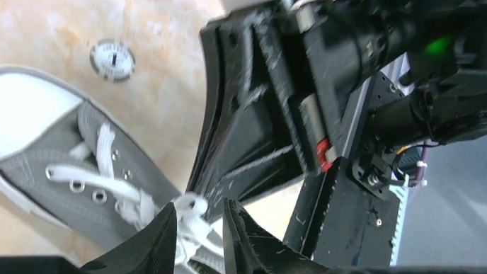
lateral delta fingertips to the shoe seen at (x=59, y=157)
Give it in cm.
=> 9.1 centimetres left
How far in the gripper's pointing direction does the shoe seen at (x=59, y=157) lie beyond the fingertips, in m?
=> 0.048 metres
